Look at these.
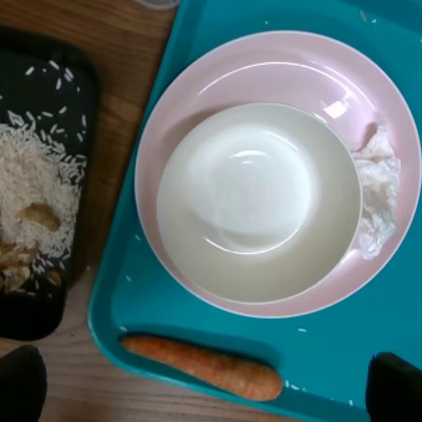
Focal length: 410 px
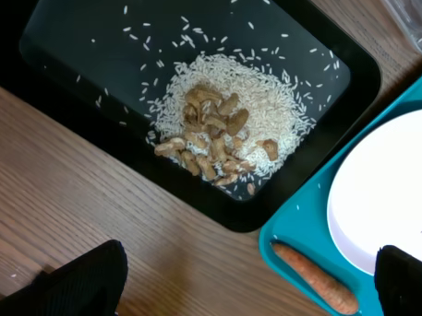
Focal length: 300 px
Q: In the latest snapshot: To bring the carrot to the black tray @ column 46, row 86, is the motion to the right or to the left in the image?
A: left
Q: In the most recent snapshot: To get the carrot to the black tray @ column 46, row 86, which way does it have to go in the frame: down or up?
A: up
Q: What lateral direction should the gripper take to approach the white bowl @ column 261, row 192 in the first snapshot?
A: right
